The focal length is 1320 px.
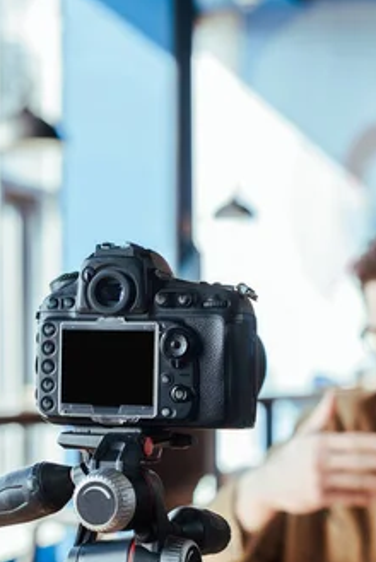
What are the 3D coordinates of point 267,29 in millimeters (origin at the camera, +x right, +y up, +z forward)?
(446, 1405, 7455)

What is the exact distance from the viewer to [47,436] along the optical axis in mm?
6793

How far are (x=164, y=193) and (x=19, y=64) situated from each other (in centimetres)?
163

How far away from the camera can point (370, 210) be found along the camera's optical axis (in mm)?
7212

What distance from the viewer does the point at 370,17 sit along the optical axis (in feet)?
23.7

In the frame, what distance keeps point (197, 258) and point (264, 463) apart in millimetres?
3834

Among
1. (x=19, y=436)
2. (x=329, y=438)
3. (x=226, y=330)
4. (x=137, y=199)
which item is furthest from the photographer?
(x=19, y=436)

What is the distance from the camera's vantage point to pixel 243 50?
7.47 m

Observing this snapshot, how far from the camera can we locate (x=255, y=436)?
7.15 metres

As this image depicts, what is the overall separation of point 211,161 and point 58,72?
1667mm

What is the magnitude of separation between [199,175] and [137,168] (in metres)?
1.71

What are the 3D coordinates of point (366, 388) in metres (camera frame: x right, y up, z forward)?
(0.33, -0.20, 2.44)

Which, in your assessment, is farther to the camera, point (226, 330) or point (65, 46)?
point (65, 46)

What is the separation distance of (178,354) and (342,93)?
6424 millimetres

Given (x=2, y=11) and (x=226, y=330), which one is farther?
(x=2, y=11)

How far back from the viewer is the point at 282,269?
7.40m

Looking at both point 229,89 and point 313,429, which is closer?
point 313,429

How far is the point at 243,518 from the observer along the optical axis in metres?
2.04

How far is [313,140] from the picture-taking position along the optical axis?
24.1 ft

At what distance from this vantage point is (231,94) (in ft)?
24.6

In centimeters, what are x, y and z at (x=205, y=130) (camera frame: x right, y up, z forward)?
(10, 85, 749)

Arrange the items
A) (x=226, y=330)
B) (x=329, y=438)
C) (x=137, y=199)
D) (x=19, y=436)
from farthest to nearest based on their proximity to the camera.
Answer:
1. (x=19, y=436)
2. (x=137, y=199)
3. (x=329, y=438)
4. (x=226, y=330)

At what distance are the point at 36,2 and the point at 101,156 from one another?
1.71 meters
